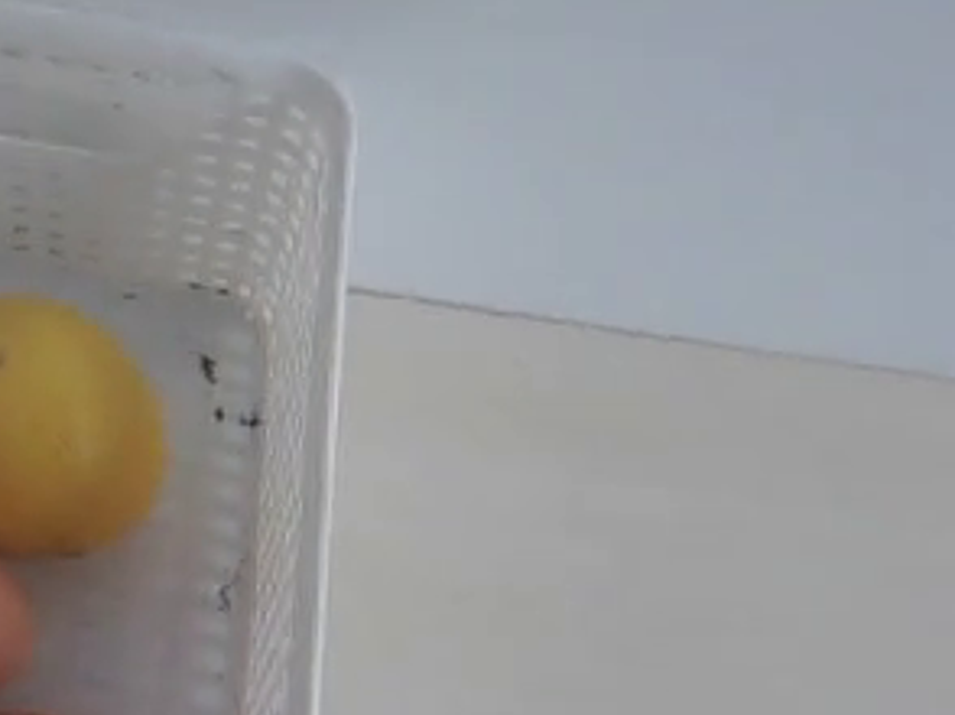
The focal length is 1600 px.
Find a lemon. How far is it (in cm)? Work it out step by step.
Pixel: (30, 411)
Opposite edges: (35, 297), (35, 554)
Apparent size = 554 - 297 = 257 px
True size ≈ 5.8 cm
Depth = focal length × true size / apparent size = 1600 × 5.8 / 257 = 36.1 cm
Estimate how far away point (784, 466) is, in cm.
45.7
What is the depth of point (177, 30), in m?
0.36
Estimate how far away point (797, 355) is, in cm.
47.3
